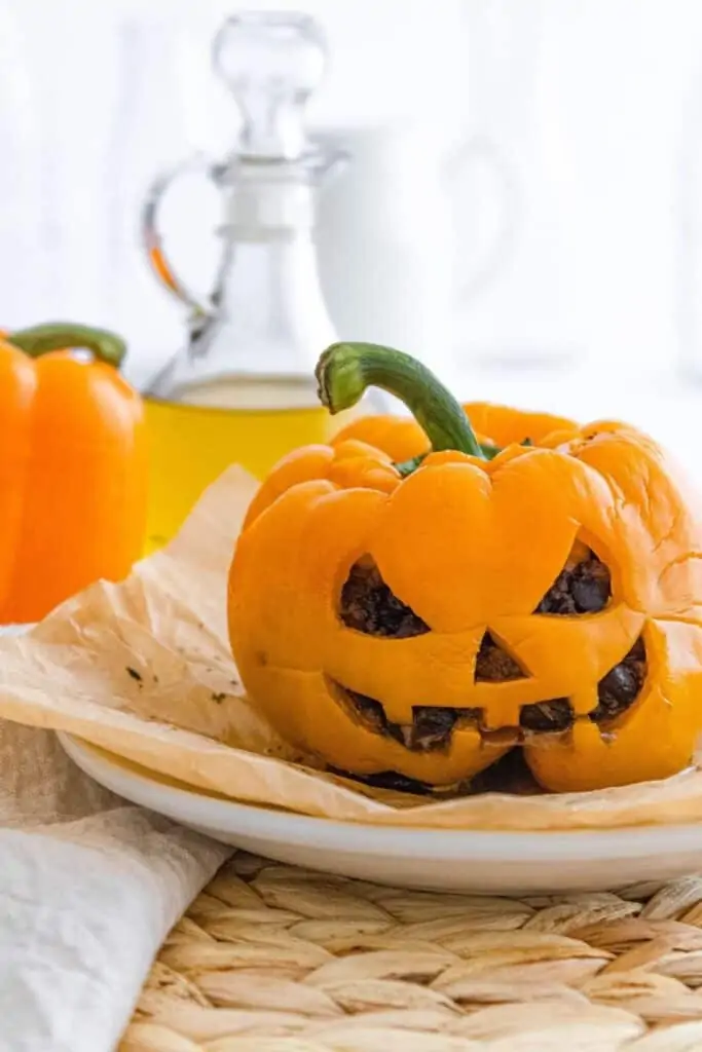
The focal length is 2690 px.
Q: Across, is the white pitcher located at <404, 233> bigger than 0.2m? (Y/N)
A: N.
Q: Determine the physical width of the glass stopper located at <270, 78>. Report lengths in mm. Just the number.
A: 37
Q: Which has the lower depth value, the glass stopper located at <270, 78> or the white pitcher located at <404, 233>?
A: glass stopper
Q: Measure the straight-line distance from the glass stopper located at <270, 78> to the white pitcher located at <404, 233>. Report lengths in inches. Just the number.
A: 6.9
